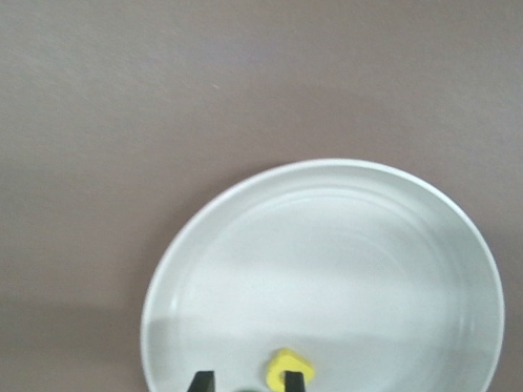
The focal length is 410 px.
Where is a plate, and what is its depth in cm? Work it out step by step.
Pixel: (339, 262)
Edges: (157, 269), (503, 322)
Span in pixels = sqrt((503 - 157)^2 + (322 - 269)^2) = 350 px
Physical span ≈ 18.9 cm
Depth = focal length * physical span / span in pixels = 410 * 18.9 / 350 = 22.1 cm
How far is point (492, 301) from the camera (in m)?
0.224
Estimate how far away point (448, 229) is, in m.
0.216
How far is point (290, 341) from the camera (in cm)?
23.9
